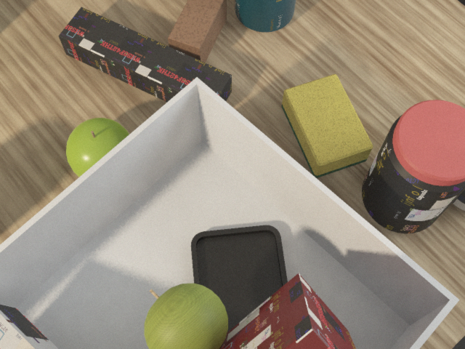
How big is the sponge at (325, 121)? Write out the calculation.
Actual span ≈ 10.2 cm
Endpoints: (307, 82), (346, 167)
Apparent span = sqrt((346 - 307)^2 + (167 - 82)^2) = 94 px
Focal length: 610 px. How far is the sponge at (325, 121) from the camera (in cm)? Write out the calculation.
Depth = focal length * actual span / apparent span = 610 * 10.2 / 94 = 66.2 cm
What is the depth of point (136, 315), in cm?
59.5
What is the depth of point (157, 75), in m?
0.67
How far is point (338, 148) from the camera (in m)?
0.63
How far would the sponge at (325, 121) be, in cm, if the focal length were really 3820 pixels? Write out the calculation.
Depth = focal length * actual span / apparent span = 3820 * 10.2 / 94 = 414.5 cm
